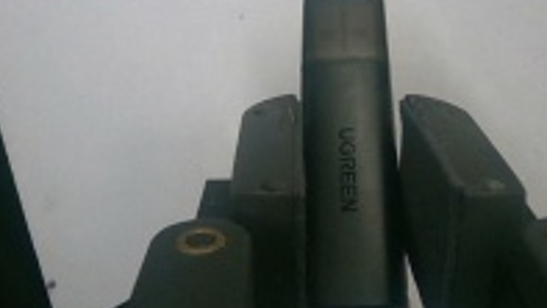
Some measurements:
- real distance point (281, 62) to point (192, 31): 27 mm
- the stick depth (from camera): 103 mm
